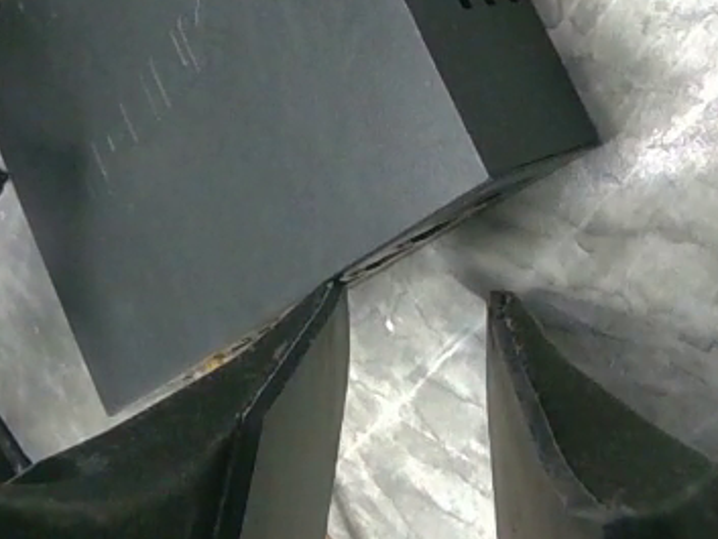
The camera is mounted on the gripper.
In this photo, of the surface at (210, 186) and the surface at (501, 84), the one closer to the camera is the surface at (501, 84).
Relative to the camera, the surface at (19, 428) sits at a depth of 39.6 cm.
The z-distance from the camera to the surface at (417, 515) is 19.1 cm.
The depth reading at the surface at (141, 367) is 21.4 cm.
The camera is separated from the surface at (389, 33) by 11.8 cm.
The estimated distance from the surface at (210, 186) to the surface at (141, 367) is 6.6 cm.
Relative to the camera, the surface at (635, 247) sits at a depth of 12.8 cm.
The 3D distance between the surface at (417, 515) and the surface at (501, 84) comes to 10.6 cm.
